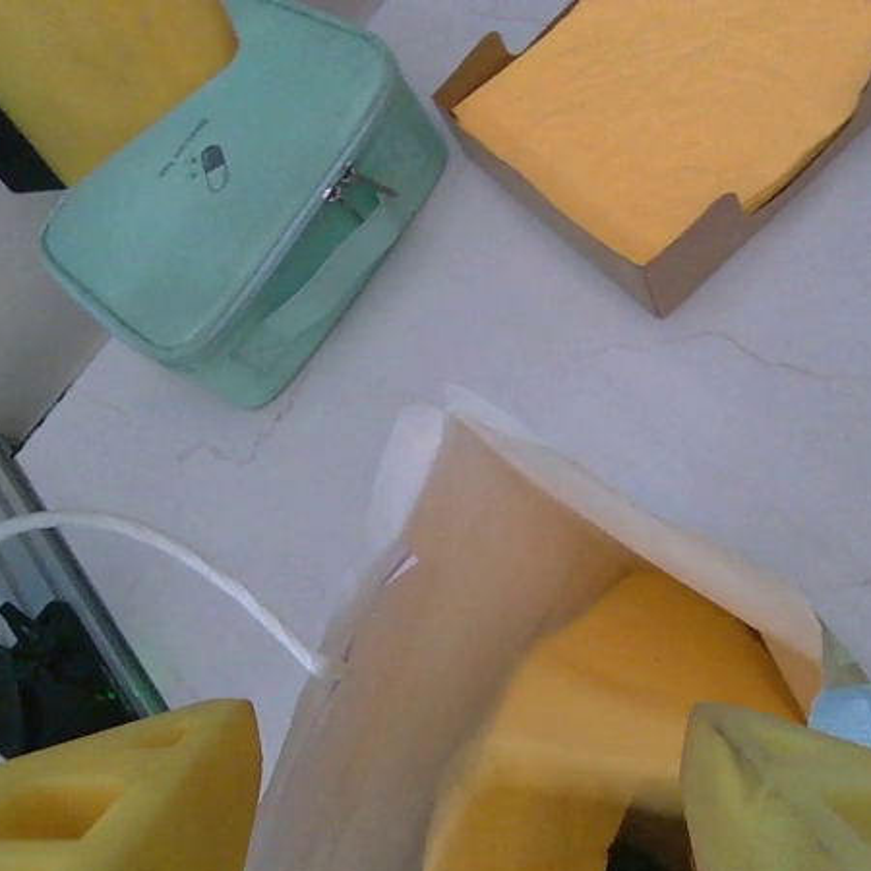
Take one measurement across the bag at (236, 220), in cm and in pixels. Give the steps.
Actual size ~ 24.9 cm
Endpoints: (129, 344), (385, 49)
Apparent size = sqrt((385 - 129)**2 + (344 - 49)**2) = 391 px
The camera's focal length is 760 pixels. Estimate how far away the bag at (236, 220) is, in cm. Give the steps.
Depth = focal length * actual size / apparent size = 760 * 24.9 / 391 = 48.4 cm
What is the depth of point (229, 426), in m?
0.562
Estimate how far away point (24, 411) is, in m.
0.708
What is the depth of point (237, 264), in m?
0.478
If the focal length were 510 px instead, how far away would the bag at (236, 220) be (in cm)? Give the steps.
Depth = focal length * actual size / apparent size = 510 * 24.9 / 391 = 32.5 cm
